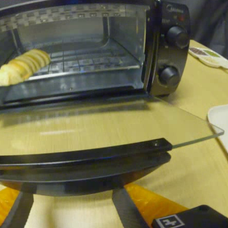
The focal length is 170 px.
direct distance the spot at x=190, y=139–the pale spiral pastry at x=22, y=67	257 millimetres.
the pale spiral pastry at x=22, y=67 camera distance	190 millimetres.
the spot at x=64, y=103 z distance from camera	238 millimetres.
the spot at x=111, y=84 range from camera	259 millimetres.
sensor-to-spot at x=184, y=48 distance	210 millimetres.
